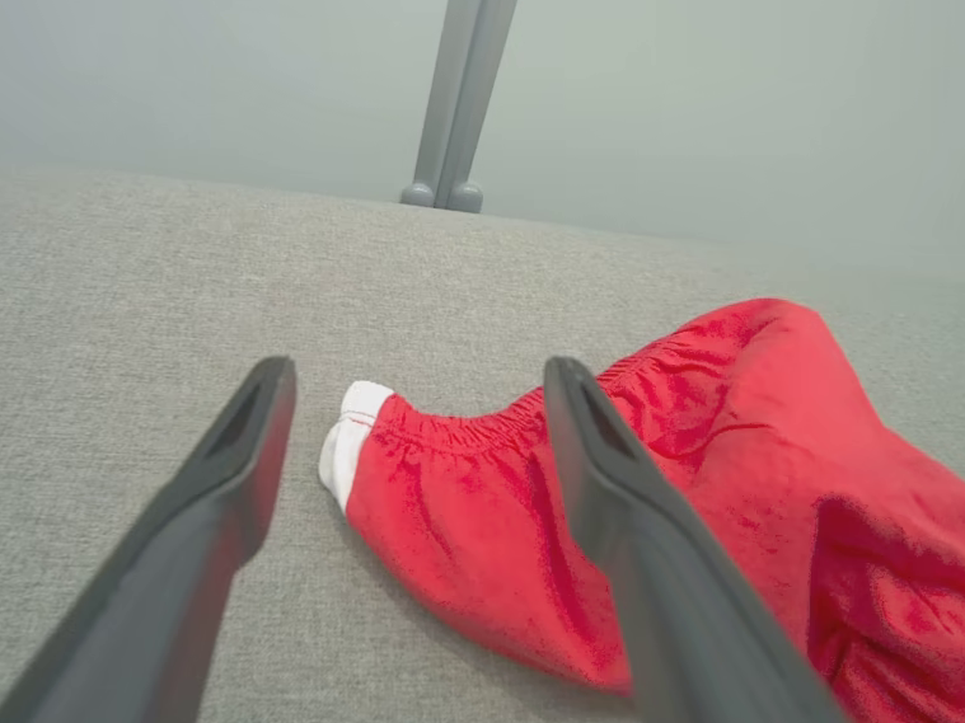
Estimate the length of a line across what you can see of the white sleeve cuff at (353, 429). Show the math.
Physical size ≈ 4.1 cm
Edge pixels: (329, 488), (373, 382)
Apparent size = √((373 - 329)² + (488 - 382)²) = 115 px
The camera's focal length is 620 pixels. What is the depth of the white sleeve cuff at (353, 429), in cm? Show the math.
Depth = focal length · physical size / apparent size = 620 · 4.1 / 115 = 22.1 cm
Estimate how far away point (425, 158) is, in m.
0.725
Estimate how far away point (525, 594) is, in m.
0.182
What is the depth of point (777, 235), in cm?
84.0
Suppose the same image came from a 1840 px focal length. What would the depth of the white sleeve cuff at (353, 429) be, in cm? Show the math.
Depth = focal length · physical size / apparent size = 1840 · 4.1 / 115 = 65.6 cm
